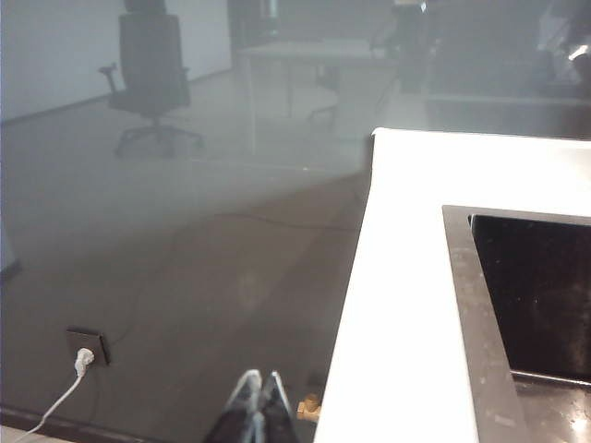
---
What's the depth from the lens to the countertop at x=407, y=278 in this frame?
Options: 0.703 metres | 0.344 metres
0.344 metres
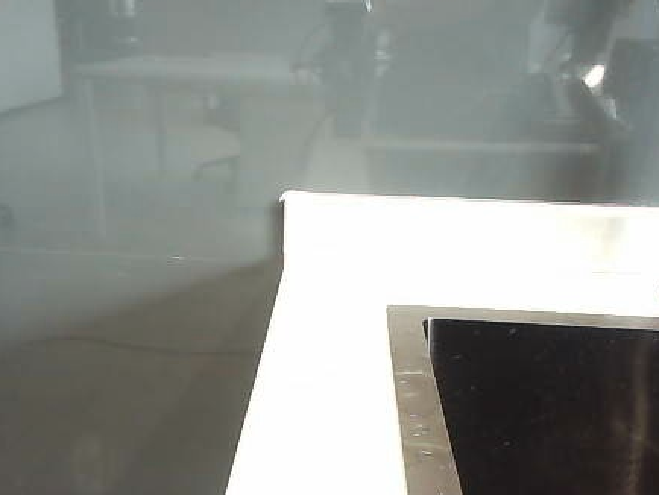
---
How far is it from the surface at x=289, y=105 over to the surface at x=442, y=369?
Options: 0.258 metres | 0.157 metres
0.258 metres
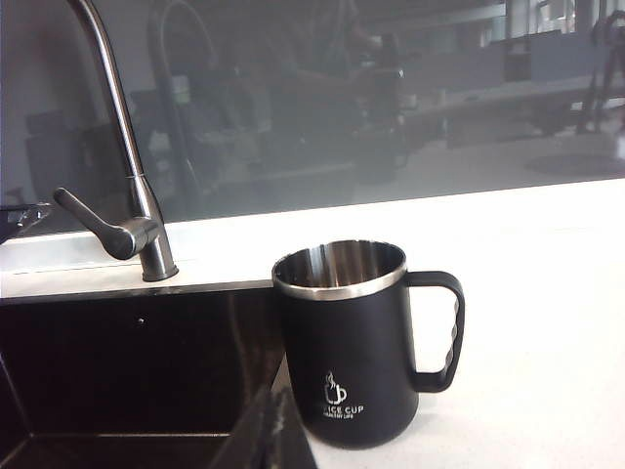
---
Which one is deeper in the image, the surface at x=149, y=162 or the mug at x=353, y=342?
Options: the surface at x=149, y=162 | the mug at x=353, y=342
the surface at x=149, y=162
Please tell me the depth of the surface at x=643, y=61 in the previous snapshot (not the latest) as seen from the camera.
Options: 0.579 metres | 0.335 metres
0.579 metres
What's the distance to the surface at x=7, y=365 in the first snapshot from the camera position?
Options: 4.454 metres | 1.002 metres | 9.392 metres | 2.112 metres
1.002 metres
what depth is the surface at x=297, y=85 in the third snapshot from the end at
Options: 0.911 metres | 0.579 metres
0.579 metres
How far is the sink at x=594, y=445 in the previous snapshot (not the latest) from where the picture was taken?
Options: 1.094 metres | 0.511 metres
0.511 metres
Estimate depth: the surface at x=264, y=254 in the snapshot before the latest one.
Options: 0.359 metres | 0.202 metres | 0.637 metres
0.637 metres
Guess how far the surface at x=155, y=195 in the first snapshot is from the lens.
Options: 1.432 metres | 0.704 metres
0.704 metres
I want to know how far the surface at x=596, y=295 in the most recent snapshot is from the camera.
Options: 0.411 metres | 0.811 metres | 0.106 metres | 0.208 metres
0.411 metres
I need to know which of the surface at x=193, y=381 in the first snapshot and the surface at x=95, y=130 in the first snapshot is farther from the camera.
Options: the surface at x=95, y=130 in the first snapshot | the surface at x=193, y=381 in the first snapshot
the surface at x=193, y=381 in the first snapshot
